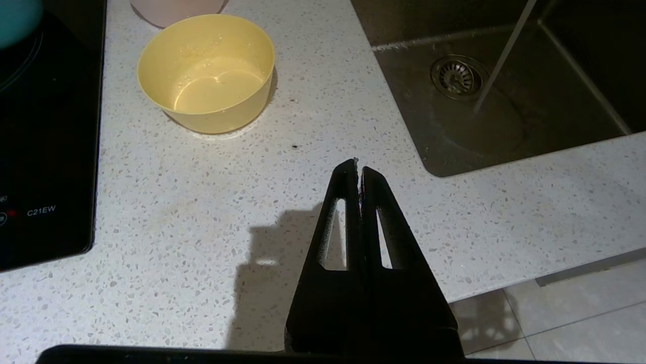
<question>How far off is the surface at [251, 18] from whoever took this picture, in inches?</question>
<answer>15.8</answer>
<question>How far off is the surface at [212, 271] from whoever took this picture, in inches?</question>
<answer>10.1</answer>
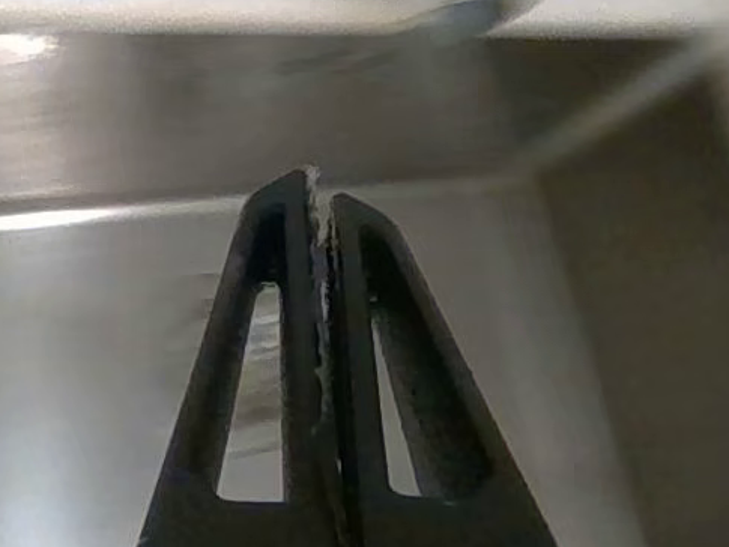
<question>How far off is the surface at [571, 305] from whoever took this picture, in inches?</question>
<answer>30.1</answer>
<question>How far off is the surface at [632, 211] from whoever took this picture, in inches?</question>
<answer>28.0</answer>
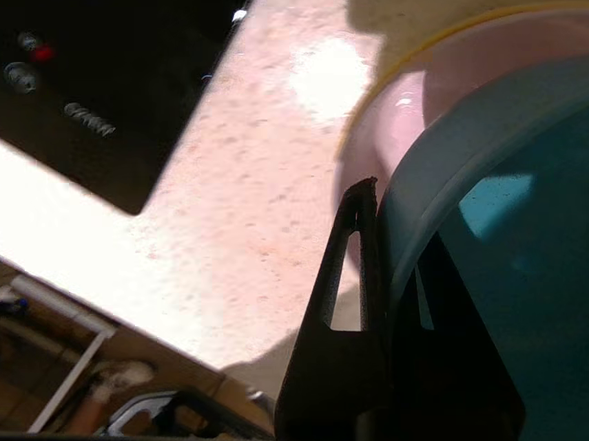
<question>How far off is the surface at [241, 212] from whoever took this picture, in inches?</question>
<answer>9.4</answer>
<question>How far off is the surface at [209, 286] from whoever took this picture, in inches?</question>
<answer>10.9</answer>
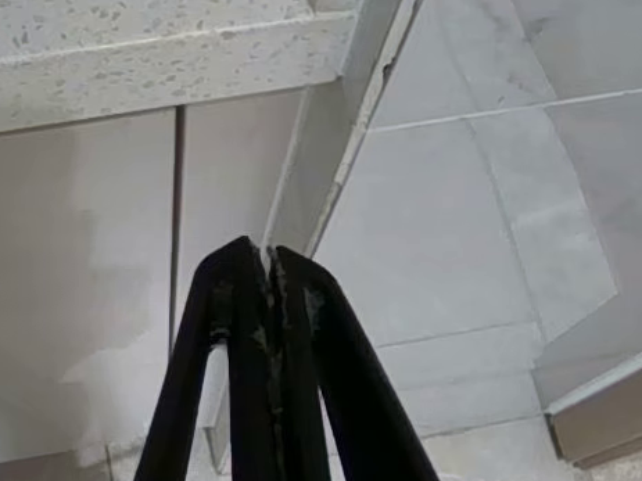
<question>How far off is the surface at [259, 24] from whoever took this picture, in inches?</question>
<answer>11.0</answer>
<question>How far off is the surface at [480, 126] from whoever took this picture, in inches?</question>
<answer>14.8</answer>
